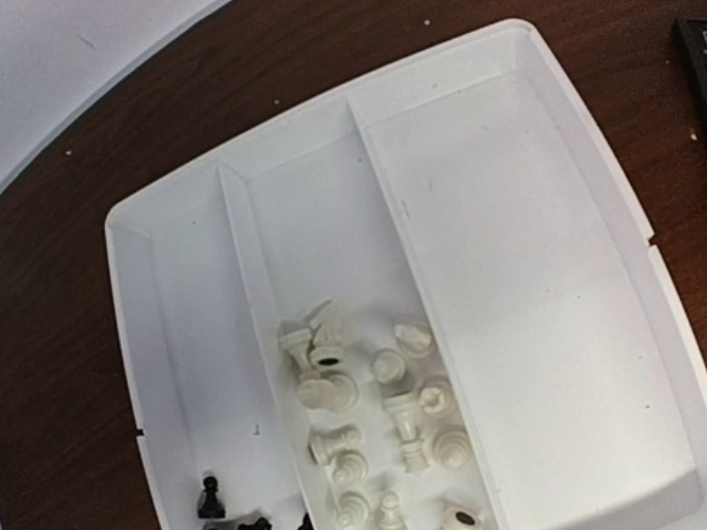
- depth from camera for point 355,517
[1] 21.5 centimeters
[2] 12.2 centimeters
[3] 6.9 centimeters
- 1
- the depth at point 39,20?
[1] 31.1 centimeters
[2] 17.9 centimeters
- 1
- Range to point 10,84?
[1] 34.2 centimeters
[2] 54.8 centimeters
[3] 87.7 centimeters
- 1
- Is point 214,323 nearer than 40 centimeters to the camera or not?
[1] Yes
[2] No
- 1
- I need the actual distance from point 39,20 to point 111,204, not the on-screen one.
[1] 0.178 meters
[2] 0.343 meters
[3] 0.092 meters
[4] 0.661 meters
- 1
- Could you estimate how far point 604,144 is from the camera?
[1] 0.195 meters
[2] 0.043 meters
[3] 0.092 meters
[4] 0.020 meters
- 1
